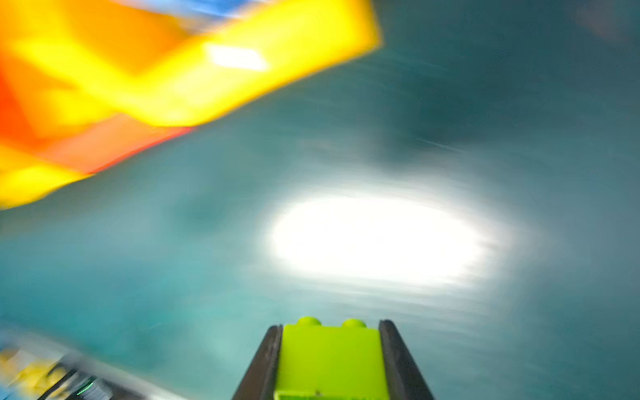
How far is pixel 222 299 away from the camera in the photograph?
0.847 feet

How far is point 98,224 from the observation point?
0.967 feet

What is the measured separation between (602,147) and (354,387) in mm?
145

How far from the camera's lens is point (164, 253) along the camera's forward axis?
0.27 metres

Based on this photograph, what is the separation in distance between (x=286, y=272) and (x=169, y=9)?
17.4 cm

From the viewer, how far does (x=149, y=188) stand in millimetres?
244

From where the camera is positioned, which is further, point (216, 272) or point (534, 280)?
point (216, 272)

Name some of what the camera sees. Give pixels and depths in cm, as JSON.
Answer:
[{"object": "lime green lego", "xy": [330, 359], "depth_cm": 7.2}]

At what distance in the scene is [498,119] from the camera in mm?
133

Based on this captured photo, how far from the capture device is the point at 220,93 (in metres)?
0.14

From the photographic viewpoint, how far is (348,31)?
0.375 ft

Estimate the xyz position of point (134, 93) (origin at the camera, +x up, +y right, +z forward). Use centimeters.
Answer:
(4.9, -9.2, 13.2)

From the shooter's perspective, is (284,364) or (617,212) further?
(617,212)

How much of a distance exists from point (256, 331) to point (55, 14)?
0.786 feet

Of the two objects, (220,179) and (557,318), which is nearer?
(557,318)

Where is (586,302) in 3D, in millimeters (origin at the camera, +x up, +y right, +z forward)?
(-50, 139, 147)

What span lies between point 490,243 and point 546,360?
0.250ft

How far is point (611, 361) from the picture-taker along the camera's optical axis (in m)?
0.15
